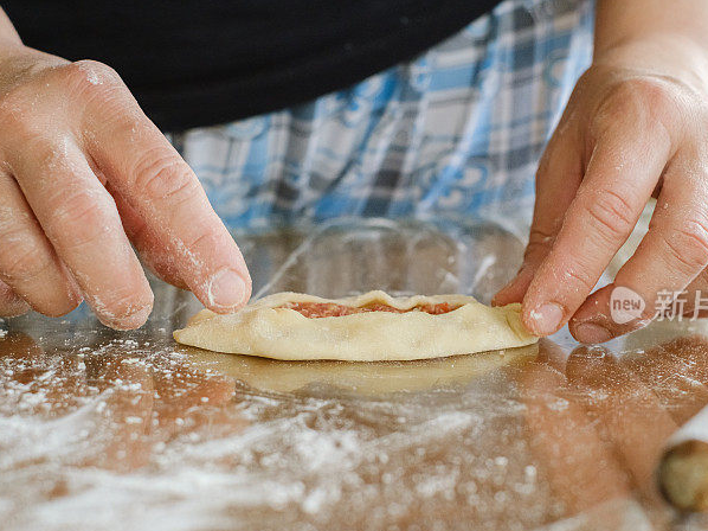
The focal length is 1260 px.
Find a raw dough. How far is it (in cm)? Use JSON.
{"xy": [359, 330], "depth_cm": 48.7}
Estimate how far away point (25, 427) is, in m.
0.416
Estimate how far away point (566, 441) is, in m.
0.411
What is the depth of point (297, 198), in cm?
69.4
